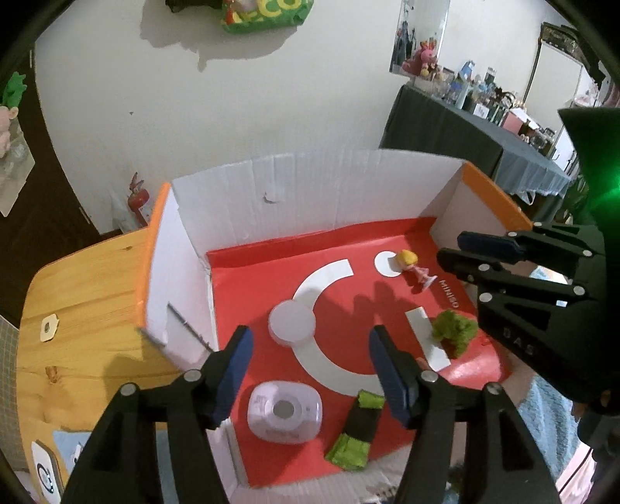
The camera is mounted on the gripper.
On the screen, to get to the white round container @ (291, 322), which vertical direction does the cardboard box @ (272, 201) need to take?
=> Down.
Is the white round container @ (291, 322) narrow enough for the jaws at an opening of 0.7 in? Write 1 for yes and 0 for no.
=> 0
